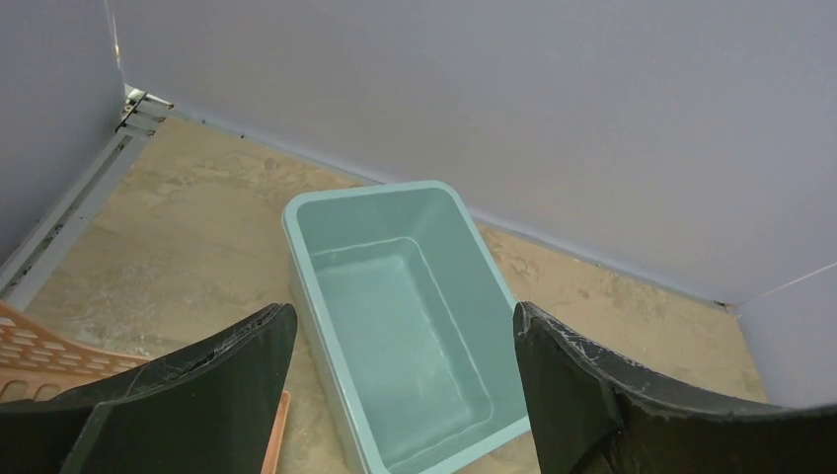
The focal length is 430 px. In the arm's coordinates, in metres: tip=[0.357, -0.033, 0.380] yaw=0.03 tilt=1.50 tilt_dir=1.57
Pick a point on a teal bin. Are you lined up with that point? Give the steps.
Teal bin: at (405, 300)
Where the gripper would land if lowered straight down: below the picture
Offset right in the picture ≈ 0.132 m
Offset up in the picture ≈ 0.219 m
Picture right, in the arm's axes = (cos(yaw), sin(yaw)) = (cos(0.03), sin(0.03)) = (1.000, 0.030)
Picture up, in the arm's axes = (-sin(yaw), cos(yaw)) = (-0.030, 1.000)
Move = offset right · picture right + offset up · picture up = 0.132 · (1.000, 0.030) + 0.219 · (-0.030, 1.000) = (0.125, 0.223) m
Target = tip + move = (0.357, -0.033) + (0.125, 0.223) = (0.482, 0.190) m
Distance to move = √(0.125² + 0.223²) = 0.256 m
Lined up (within 0.02 m)? 0.256 ≥ 0.02, so no
